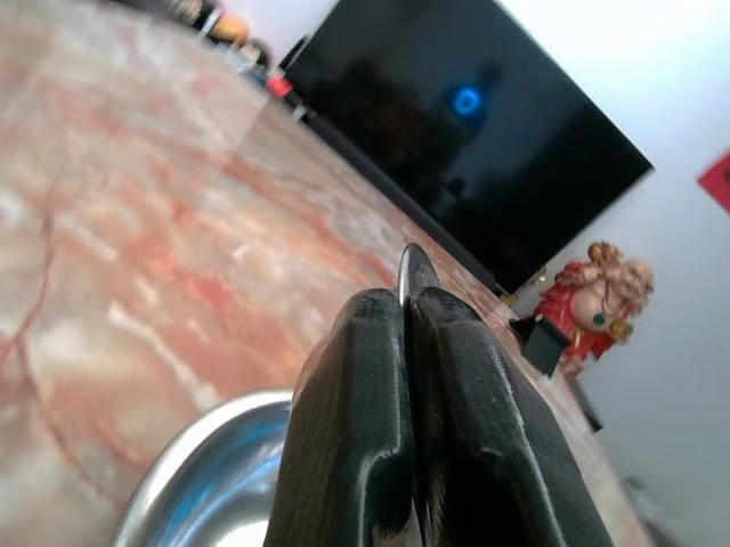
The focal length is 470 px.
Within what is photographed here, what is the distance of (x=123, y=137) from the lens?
1.164 ft

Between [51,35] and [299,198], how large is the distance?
0.262m

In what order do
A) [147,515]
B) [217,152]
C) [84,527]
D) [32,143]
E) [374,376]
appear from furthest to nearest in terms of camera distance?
1. [217,152]
2. [32,143]
3. [84,527]
4. [147,515]
5. [374,376]

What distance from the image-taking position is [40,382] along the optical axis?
0.177 meters

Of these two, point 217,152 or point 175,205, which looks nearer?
point 175,205

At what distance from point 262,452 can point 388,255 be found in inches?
17.28

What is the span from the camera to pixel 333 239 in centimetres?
50.7

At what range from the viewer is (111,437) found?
18.0 cm

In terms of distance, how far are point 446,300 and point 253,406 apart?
12.6 cm

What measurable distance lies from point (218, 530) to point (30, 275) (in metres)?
0.143

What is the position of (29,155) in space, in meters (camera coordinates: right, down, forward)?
(-0.195, -0.067, 0.265)

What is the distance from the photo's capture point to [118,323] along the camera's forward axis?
8.77 inches

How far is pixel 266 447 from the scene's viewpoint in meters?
0.180

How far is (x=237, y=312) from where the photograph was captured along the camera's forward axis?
294 mm

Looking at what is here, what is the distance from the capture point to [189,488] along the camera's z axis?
14.5cm

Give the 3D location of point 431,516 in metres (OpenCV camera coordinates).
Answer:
(0.009, 0.034, 0.064)

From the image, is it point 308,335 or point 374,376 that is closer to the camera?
point 374,376

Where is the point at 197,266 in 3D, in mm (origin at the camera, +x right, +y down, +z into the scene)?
(-112, -5, 301)

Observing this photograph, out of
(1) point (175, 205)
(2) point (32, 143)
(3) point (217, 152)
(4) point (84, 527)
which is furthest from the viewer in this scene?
(3) point (217, 152)

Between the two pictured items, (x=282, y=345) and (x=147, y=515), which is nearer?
(x=147, y=515)

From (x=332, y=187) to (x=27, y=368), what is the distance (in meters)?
0.511

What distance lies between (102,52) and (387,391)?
20.32 inches

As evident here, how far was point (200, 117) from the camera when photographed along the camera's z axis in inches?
19.62
